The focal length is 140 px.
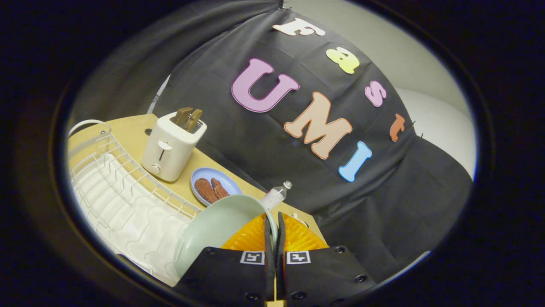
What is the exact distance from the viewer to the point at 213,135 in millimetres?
703

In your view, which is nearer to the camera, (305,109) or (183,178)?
(183,178)

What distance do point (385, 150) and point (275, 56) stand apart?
1087 mm

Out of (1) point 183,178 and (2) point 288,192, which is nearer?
(1) point 183,178

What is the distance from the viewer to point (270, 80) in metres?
0.64

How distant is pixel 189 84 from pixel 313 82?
0.71 meters

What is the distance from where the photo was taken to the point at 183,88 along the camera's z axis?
0.57 metres

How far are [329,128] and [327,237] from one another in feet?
3.38

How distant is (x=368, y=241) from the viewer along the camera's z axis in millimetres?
715

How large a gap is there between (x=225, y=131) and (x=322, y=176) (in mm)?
652

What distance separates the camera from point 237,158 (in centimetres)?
76.2

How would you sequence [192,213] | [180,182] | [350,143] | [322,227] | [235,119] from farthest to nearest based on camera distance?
[322,227]
[350,143]
[235,119]
[180,182]
[192,213]

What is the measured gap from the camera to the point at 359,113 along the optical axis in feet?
2.47

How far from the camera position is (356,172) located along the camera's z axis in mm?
868

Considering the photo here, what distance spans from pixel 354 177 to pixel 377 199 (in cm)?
38.8

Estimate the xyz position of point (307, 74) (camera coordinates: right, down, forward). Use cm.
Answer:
(18.7, -55.4, 64.1)

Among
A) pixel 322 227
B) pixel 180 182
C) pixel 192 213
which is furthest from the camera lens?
pixel 322 227

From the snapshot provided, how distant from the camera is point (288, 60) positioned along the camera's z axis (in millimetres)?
600

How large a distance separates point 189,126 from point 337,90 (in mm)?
806

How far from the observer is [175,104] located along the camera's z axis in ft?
1.97

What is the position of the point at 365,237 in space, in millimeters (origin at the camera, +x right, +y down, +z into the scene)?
(724, 718, 765)

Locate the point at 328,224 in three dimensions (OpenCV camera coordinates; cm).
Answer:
(44.7, 62.3, 97.2)

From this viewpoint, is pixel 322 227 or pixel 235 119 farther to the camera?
pixel 322 227
